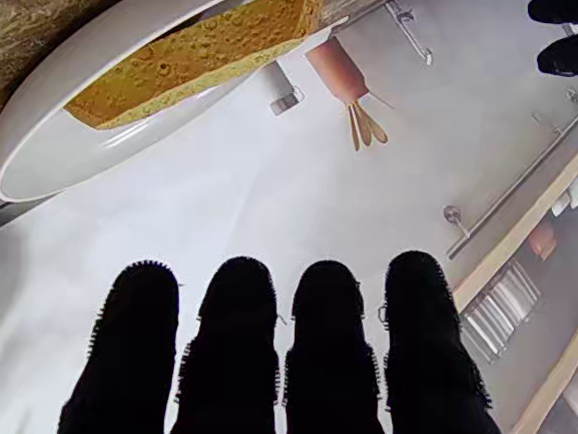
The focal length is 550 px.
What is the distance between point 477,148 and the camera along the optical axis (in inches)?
33.08

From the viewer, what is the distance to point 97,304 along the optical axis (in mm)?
630

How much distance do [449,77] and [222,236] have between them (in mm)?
451

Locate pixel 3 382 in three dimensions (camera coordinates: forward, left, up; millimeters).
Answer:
(575, 282, -165)

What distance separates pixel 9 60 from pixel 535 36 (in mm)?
899

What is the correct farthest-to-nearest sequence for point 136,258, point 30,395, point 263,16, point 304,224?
1. point 304,224
2. point 136,258
3. point 30,395
4. point 263,16

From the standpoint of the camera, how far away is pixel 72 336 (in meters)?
0.612

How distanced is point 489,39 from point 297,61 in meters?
0.350

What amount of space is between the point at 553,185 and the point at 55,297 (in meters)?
0.738

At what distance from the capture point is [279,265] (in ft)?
2.368

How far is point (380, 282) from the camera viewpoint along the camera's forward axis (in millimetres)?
755

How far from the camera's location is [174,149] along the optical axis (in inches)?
28.03

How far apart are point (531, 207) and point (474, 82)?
224 mm

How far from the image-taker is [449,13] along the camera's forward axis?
889 mm

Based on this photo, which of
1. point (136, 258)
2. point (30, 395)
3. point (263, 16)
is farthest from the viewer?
point (136, 258)

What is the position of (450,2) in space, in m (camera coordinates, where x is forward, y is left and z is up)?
(0.893, -0.272, 0.360)

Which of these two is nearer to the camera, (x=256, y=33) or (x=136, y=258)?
(x=256, y=33)

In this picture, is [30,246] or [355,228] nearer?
[30,246]

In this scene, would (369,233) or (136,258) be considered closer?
(136,258)

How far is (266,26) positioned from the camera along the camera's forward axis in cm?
34.4

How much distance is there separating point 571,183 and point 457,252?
27.4 centimetres

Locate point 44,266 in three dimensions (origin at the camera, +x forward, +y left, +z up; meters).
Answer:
(0.619, 0.261, -0.053)

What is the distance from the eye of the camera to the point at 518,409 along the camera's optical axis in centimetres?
73.4
